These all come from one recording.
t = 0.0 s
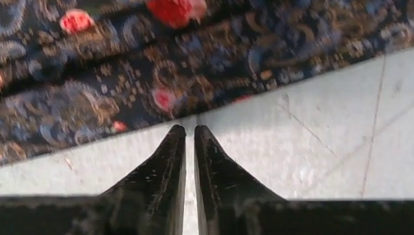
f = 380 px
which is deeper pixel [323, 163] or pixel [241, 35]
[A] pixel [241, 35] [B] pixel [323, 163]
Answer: [B] pixel [323, 163]
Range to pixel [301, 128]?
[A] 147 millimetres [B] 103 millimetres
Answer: [A] 147 millimetres
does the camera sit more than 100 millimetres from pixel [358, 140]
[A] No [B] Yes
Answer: [B] Yes
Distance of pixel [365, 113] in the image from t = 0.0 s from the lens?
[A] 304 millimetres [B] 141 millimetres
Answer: [B] 141 millimetres
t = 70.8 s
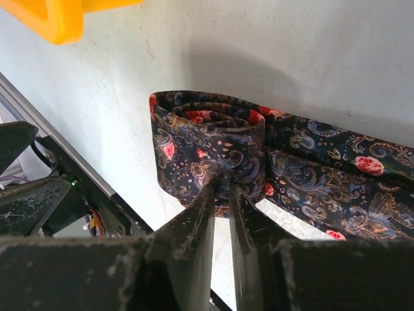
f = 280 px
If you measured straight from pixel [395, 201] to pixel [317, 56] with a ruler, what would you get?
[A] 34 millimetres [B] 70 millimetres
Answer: [B] 70 millimetres
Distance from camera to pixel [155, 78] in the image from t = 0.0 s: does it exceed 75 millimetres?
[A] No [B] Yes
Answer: [B] Yes
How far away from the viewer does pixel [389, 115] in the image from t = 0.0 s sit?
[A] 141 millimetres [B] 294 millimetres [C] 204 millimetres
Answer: [A] 141 millimetres
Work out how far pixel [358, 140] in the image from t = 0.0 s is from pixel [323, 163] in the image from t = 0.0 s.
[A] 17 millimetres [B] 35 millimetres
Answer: [A] 17 millimetres
